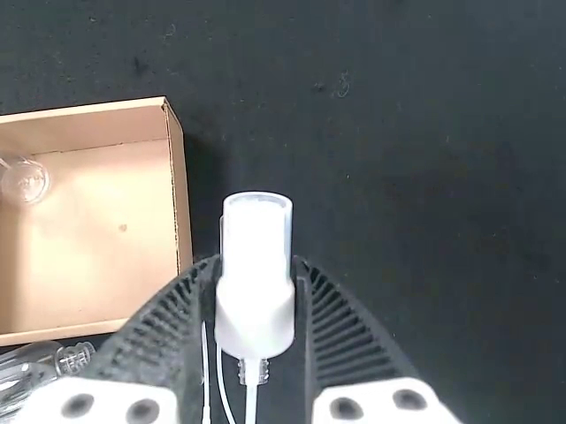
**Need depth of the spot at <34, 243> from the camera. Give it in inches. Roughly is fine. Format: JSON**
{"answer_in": 12}

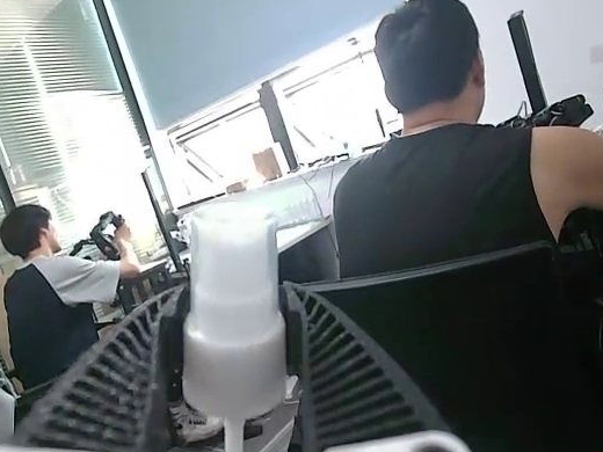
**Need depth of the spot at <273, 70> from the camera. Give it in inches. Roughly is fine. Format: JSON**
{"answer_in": 101}

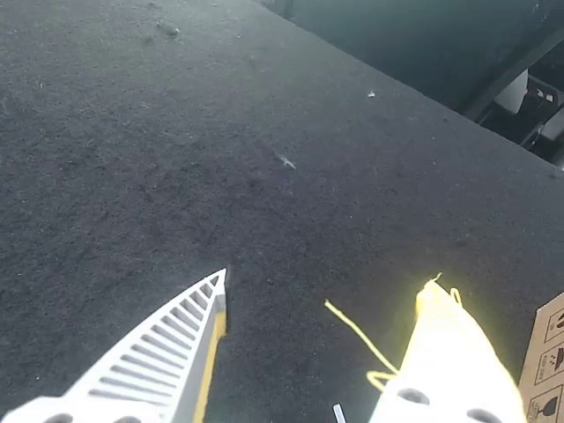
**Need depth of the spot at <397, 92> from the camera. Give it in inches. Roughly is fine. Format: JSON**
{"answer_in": 15}

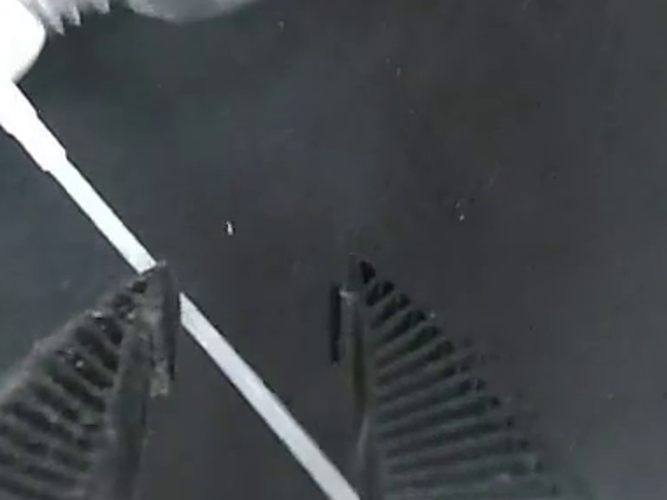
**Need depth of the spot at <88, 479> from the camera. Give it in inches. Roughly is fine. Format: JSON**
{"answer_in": 4}

